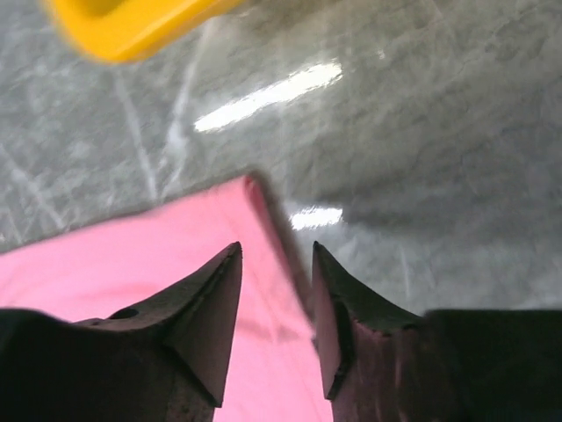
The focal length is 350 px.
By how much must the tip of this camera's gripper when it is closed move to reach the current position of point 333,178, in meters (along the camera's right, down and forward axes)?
(0.026, -0.032, 0.007)

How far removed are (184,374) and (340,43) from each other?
0.12 meters

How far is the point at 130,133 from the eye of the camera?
19.2 centimetres

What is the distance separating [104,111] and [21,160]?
0.331ft

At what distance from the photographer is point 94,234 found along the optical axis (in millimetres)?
244

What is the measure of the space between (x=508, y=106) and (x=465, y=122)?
0.046 feet

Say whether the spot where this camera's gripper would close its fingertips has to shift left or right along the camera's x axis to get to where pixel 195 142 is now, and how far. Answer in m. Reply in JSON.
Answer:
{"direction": "left", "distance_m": 0.042}

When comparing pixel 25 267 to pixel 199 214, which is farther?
pixel 25 267

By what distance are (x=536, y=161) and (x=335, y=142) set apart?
0.07m

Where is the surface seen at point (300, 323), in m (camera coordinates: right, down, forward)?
(0.008, 0.066, 0.200)

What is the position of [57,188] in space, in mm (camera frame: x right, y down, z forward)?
(-161, -14, 239)

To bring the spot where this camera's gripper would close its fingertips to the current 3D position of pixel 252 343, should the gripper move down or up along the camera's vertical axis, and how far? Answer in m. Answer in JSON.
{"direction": "down", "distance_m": 0.068}

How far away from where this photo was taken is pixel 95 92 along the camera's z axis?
190mm

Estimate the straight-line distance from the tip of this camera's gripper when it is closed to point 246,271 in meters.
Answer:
0.06

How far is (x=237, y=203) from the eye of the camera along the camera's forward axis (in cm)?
18.3

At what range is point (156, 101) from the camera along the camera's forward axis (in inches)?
6.96

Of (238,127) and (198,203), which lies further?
(198,203)

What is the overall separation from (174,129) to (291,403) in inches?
7.57

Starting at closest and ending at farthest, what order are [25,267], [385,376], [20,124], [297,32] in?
[385,376] → [297,32] → [20,124] → [25,267]

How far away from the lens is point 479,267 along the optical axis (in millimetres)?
147

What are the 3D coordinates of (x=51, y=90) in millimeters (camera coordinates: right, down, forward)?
(-141, -70, 203)

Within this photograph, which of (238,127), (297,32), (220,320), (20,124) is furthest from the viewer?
(20,124)

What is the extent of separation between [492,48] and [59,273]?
0.32 metres

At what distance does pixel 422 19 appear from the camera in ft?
0.39

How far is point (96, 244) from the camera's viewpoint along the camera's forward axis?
247 millimetres

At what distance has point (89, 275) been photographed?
25.9 cm

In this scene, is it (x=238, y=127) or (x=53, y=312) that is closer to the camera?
(x=238, y=127)
